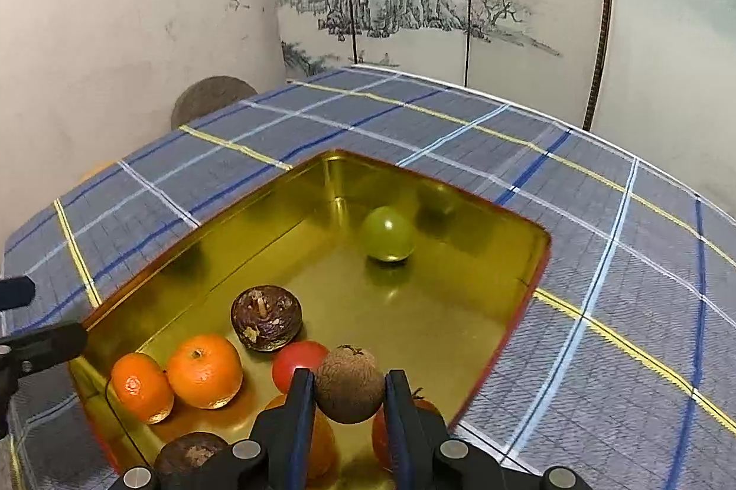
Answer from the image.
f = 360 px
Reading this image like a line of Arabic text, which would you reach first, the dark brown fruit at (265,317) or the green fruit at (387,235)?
the green fruit

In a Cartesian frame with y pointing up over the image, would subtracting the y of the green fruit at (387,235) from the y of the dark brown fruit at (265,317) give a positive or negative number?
negative

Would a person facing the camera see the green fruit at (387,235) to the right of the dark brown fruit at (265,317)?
no

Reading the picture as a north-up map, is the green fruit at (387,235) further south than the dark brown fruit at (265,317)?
no

